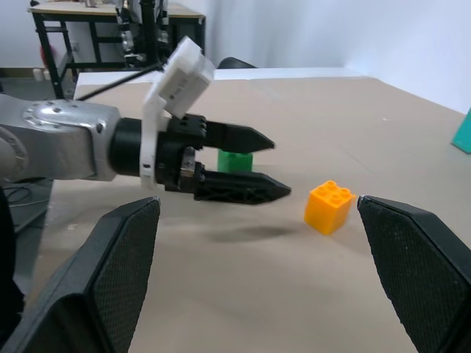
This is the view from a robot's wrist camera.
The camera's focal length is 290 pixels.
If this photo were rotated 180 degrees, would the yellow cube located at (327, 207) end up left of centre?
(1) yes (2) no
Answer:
1
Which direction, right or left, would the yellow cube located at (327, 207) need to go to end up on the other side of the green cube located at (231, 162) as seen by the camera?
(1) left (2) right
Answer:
1
